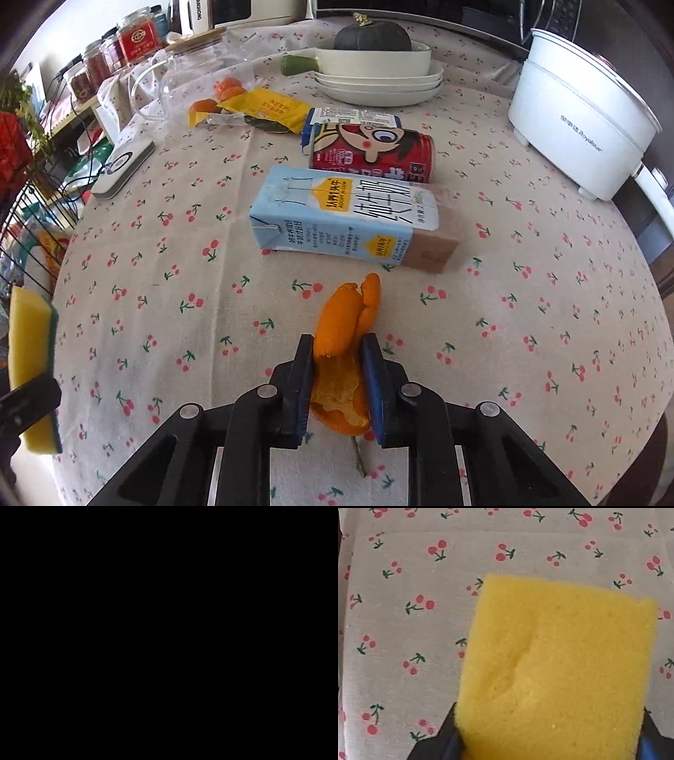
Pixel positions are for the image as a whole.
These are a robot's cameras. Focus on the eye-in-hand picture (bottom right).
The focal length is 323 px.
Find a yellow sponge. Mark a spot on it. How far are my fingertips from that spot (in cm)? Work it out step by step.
Where the fingertips would meet: at (547, 713), depth ≈ 13.1 cm
Yellow sponge: at (555, 703), depth ≈ 9.7 cm
Forward = object depth − fingertip depth = 9.7 − 13.1 = -3.4 cm
Right of the fingertips ≈ 0.3 cm
Down from the fingertips ≈ -1.2 cm
Distance = √(forward² + right² + down²) = √((-3.4)² + 0.3² + (-1.2)²) = 3.6 cm
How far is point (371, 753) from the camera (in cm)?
14.7
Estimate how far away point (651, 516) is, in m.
0.24
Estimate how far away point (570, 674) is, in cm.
9.9
